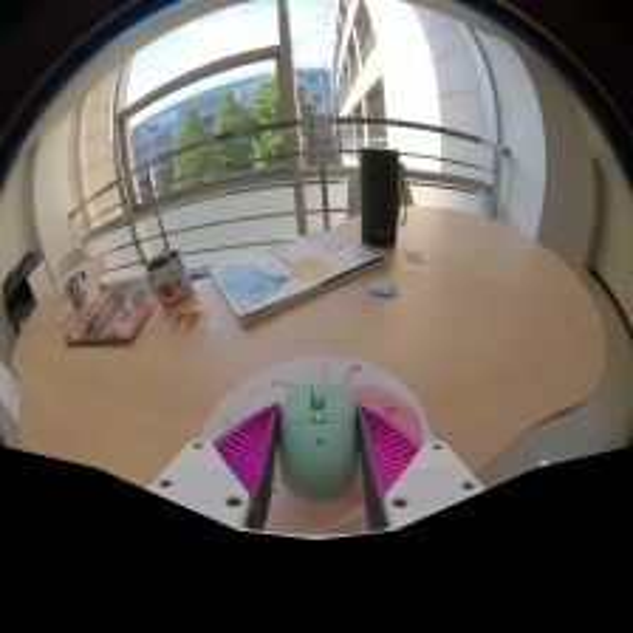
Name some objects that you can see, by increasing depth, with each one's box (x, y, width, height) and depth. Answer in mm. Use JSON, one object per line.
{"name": "round mouse pad", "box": [201, 356, 231, 178], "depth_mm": 246}
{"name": "patterned mug", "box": [147, 252, 48, 56], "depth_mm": 353}
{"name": "brown keychain", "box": [172, 311, 31, 20], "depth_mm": 359}
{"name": "blue sticker", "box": [370, 280, 28, 20], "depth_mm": 384}
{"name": "black cylindrical speaker", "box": [359, 147, 42, 99], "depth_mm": 403}
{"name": "yellow sticker", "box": [401, 271, 29, 14], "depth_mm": 405}
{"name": "white book", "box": [209, 232, 175, 93], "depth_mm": 418}
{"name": "blue sticker", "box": [407, 252, 23, 14], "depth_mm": 460}

